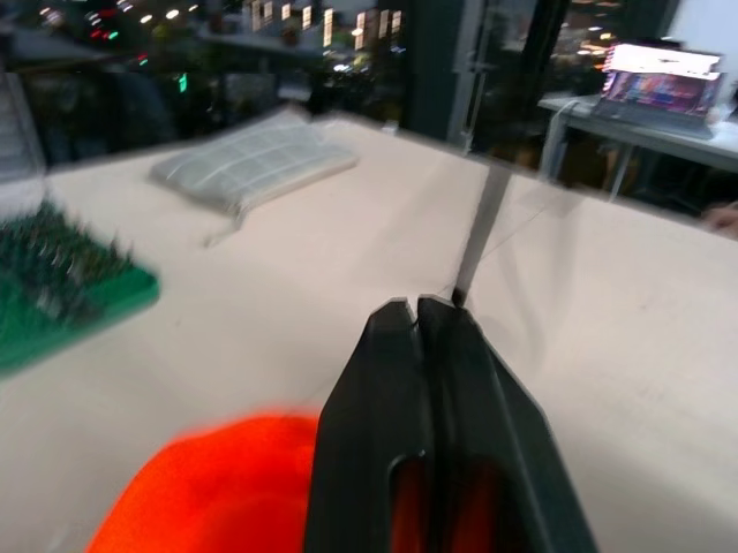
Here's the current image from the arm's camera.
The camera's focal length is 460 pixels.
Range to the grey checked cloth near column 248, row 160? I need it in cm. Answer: Looks like 47.5 cm.
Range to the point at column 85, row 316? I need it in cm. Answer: Looks like 25.8 cm.
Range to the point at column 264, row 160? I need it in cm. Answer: Looks like 48.2 cm.
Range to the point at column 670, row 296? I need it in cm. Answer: Looks like 36.2 cm.
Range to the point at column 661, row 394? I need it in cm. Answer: Looks like 26.2 cm.
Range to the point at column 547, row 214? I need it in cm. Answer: Looks like 48.0 cm.
